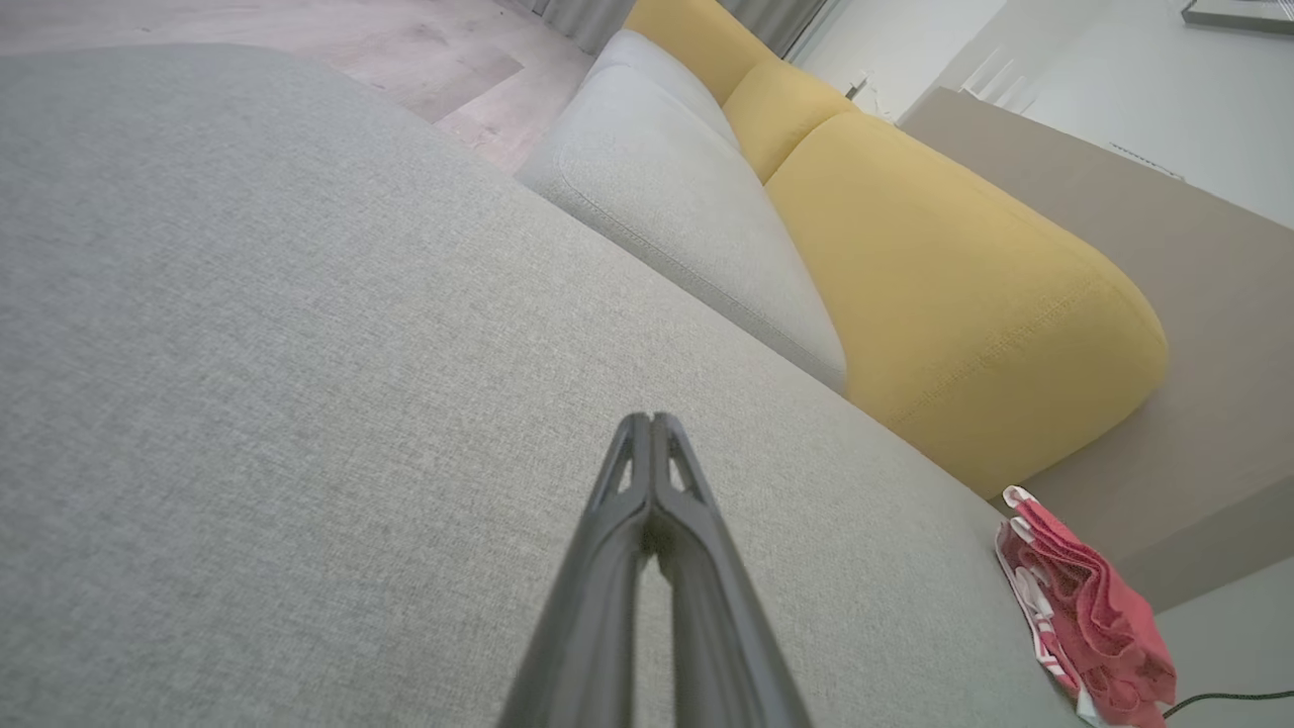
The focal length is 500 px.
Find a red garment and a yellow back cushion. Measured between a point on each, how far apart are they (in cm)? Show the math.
Red garment: at (1103, 620), depth: about 37.2 cm
Yellow back cushion: at (999, 330), depth: about 65.8 cm
Offset in the image plane: about 28.6 cm
Depth offset = 65.8 - 37.2 = 28.6 cm
Total distance = sqrt(offset in the image plane^2 + depth offset^2) = sqrt(28.6^2 + 28.6^2) = 40.4 cm
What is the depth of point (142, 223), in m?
0.182
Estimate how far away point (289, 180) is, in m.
0.244
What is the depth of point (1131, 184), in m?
0.906
